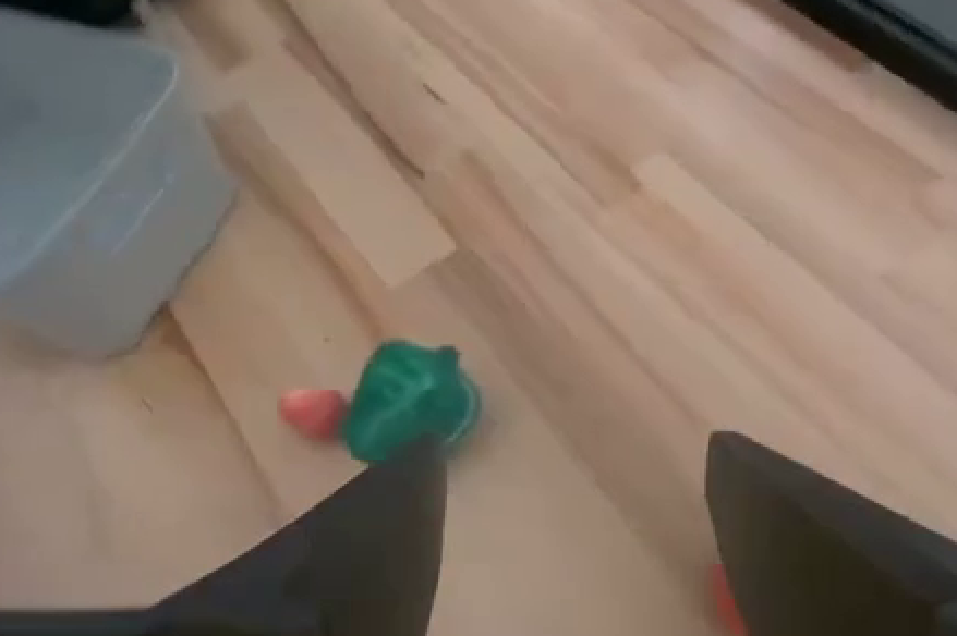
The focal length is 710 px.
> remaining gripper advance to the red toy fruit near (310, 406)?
Roughly 0.176m ahead of the tips.
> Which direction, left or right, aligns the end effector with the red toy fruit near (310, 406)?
My answer: left.
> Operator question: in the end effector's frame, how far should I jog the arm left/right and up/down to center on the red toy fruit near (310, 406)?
Go 0.100m to the left and 0.080m down.
